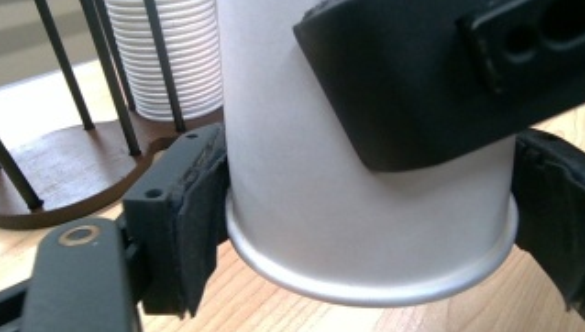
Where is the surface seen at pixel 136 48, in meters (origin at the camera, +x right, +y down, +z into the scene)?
(-0.108, -0.082, 0.283)

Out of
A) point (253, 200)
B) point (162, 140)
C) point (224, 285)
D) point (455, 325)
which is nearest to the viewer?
point (253, 200)

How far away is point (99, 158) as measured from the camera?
0.921ft

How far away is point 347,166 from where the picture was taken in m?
0.062

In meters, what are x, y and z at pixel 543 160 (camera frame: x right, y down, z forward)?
(0.053, -0.001, 0.079)

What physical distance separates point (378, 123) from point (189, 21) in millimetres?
253

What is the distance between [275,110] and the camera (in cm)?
6.3

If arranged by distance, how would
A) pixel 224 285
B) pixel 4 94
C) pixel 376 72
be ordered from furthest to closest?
pixel 4 94, pixel 224 285, pixel 376 72

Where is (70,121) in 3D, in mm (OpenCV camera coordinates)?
(-190, -38, 355)

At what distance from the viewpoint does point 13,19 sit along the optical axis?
1296 millimetres

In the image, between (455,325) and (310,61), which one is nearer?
(310,61)

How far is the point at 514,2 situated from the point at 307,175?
0.038 m

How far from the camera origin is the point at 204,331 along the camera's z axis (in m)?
0.180

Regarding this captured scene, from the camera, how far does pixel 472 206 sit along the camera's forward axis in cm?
6.7

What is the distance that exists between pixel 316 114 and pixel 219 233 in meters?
0.043

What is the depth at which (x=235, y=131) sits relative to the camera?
73 millimetres

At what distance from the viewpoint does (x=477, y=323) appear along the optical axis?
0.167m

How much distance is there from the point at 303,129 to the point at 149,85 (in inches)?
10.46

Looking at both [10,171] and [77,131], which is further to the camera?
[77,131]

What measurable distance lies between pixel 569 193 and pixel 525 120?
0.031 metres

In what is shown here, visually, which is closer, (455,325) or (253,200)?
(253,200)

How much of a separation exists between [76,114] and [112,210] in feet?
0.516

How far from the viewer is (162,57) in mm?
268
